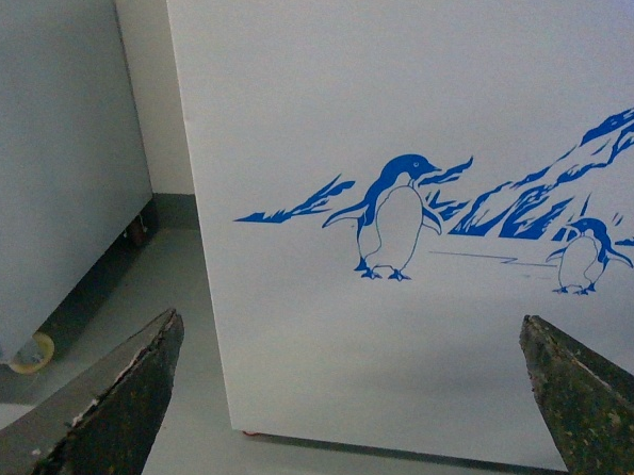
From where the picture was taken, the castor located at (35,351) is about 69.1 centimetres away.
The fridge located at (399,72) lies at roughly 31.5 centimetres from the camera.
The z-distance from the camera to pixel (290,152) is 35.8 centimetres.
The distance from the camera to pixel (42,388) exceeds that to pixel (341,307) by 24.6 centimetres.
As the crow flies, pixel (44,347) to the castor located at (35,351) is 2.0 centimetres.
